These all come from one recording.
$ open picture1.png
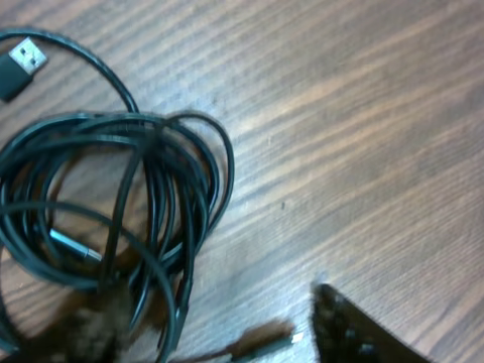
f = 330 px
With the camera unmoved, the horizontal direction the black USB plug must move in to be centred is right.
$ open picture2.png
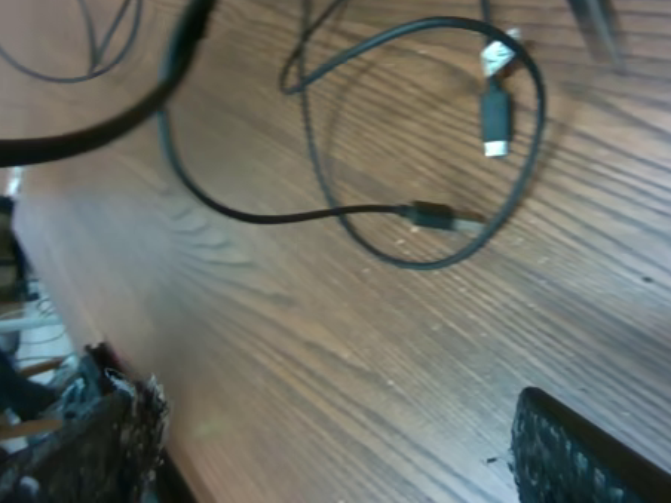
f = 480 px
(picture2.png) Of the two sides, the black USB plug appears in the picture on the right.
